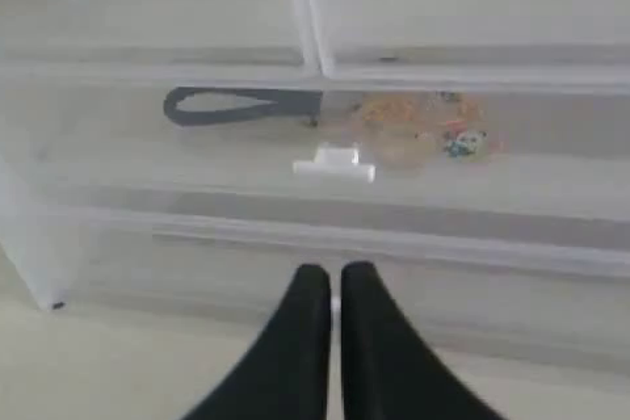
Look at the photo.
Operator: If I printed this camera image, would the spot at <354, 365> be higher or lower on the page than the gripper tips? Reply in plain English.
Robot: The spot at <354, 365> is lower in the camera image.
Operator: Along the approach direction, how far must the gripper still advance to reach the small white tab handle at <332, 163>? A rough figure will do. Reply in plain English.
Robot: 13cm from the fingertips.
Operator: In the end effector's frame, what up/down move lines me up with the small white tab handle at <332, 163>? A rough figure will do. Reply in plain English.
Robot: You'd move 3cm down.
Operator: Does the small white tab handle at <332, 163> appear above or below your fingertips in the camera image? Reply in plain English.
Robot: In the camera image, the small white tab handle at <332, 163> is above the fingertips.
